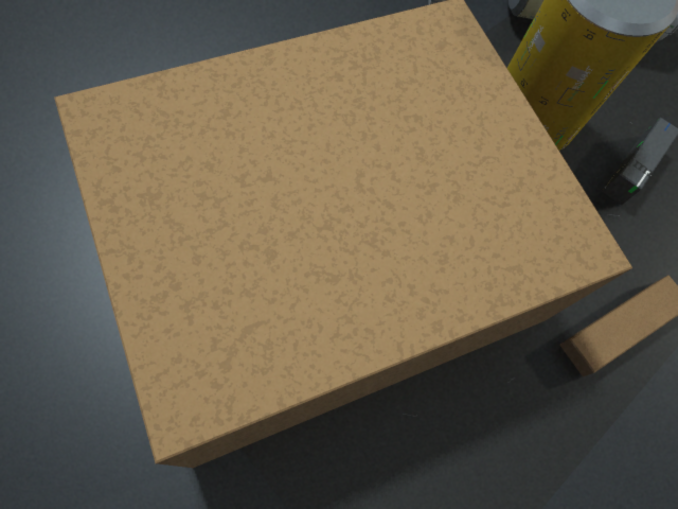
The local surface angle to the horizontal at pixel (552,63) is 90 deg.
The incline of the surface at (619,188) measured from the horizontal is 90 deg.
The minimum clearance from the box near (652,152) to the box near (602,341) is 2in.
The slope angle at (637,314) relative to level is 0 deg.
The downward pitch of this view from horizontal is 67 deg.
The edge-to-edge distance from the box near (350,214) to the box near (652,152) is 3in.
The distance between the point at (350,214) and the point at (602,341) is 7in.
